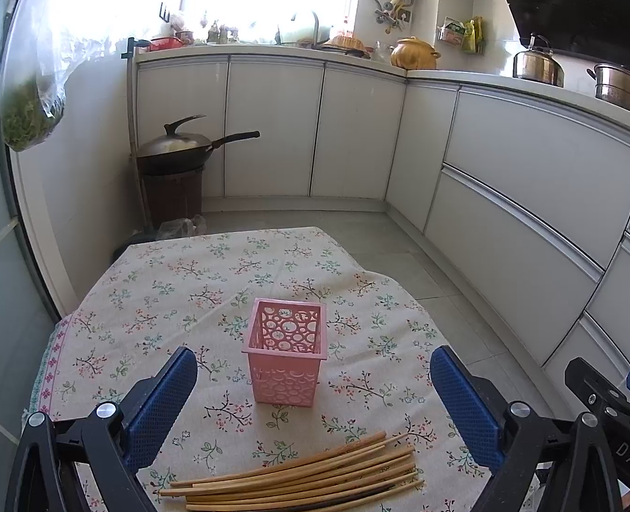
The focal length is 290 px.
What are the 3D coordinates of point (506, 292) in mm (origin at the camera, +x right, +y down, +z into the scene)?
(581, 102, 726)

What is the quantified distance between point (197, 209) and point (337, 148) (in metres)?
0.69

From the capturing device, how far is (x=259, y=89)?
3.436ft

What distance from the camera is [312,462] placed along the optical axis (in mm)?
240

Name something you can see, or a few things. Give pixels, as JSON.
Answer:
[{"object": "empty basket", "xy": [287, 351]}]

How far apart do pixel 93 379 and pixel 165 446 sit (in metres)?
0.15

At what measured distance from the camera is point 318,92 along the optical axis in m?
1.11

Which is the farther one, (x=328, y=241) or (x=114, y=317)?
(x=328, y=241)

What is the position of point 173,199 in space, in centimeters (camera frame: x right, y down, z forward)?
(-51.2, -21.1, 94.2)

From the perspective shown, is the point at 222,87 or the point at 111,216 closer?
the point at 111,216

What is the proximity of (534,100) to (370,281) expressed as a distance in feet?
2.31

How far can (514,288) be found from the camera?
0.69 meters

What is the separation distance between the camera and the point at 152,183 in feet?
2.94

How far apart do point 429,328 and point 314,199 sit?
1.07 metres

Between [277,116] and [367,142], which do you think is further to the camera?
[367,142]

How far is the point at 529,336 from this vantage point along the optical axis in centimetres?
62.6

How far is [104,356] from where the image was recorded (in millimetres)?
304

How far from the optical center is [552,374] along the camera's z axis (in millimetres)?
525
